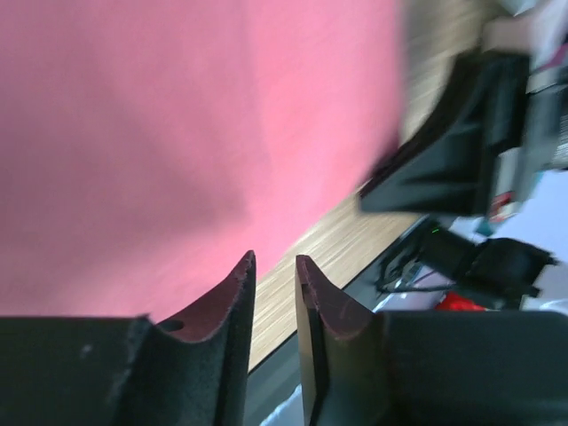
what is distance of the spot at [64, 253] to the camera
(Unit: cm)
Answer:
15.0 cm
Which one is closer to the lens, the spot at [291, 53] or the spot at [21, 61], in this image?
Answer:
The spot at [21, 61]
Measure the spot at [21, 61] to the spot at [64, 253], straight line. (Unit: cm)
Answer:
7.8 cm
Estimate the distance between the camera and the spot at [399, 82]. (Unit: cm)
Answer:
27.9 cm
